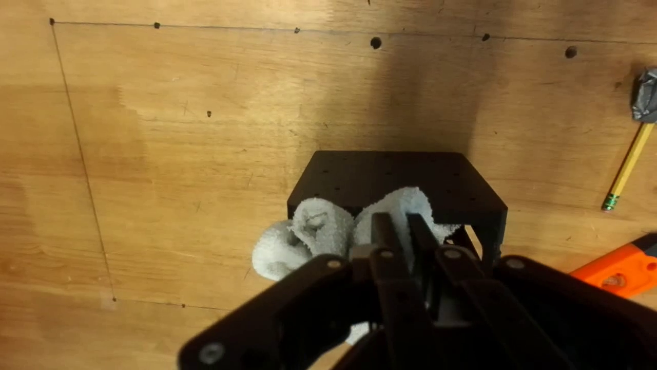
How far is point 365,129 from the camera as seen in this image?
1.149ft

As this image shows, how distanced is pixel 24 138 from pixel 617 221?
596mm

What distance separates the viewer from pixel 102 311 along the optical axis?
18.27 inches

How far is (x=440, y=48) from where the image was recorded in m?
0.319

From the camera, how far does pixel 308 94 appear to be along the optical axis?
1.133 ft

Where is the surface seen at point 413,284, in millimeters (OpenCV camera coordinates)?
(23, 27, 103)

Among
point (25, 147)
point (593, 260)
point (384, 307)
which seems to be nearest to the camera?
point (384, 307)

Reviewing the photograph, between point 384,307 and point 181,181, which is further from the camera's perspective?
point 181,181

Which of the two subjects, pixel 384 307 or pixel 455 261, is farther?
pixel 455 261

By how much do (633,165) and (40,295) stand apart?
0.656 m

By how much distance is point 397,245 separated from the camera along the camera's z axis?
13.7 cm

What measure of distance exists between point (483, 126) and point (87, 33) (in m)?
0.373

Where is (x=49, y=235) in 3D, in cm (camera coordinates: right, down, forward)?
(-32.2, 5.5, 43.3)

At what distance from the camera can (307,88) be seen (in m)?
0.343

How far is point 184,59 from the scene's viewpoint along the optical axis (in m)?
0.347

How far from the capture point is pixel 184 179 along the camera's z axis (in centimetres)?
39.0

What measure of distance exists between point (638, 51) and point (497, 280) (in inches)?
11.99
